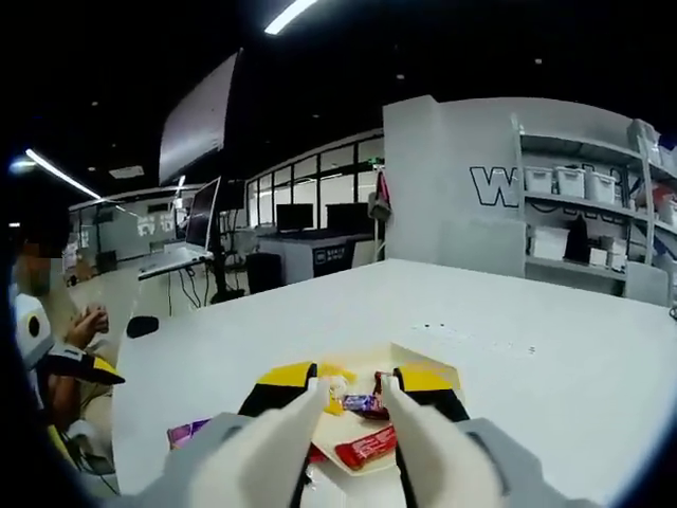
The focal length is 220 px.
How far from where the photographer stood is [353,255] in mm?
2603

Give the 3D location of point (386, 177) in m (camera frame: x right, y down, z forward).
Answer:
(0.440, -1.127, 2.643)

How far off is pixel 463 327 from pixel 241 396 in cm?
43.7

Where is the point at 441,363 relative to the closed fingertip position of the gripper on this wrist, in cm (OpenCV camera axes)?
(11.2, 7.8, 14.1)

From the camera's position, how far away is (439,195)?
233.5cm

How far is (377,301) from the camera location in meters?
0.60

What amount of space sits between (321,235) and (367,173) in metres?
1.72

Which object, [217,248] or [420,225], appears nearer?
[217,248]

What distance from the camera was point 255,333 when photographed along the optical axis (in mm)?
415

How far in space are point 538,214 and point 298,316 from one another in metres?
2.51

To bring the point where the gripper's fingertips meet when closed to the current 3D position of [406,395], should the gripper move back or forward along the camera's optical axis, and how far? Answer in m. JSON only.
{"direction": "back", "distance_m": 0.049}

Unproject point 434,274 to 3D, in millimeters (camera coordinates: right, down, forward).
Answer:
(329, 33, 852)

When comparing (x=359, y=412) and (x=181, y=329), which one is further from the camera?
(x=181, y=329)

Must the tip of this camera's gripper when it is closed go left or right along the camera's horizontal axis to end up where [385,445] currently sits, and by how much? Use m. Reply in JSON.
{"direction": "right", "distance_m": 0.021}

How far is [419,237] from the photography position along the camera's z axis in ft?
8.39

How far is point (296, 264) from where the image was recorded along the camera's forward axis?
2.39 m

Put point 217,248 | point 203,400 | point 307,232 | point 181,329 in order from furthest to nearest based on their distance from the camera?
point 307,232 > point 217,248 > point 181,329 > point 203,400

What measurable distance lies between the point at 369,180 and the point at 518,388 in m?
3.77

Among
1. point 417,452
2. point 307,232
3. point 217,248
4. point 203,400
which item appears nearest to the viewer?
point 417,452

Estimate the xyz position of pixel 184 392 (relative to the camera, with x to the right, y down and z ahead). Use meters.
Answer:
(-0.246, 0.185, 0.219)

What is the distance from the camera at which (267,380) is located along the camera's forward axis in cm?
8.2

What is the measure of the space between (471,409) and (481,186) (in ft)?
8.38

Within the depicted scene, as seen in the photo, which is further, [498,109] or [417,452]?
[498,109]

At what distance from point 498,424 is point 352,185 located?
3999 mm

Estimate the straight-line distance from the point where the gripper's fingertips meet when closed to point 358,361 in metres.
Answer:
0.20

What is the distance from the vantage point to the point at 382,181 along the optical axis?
258.0cm

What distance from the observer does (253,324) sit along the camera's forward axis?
0.45m
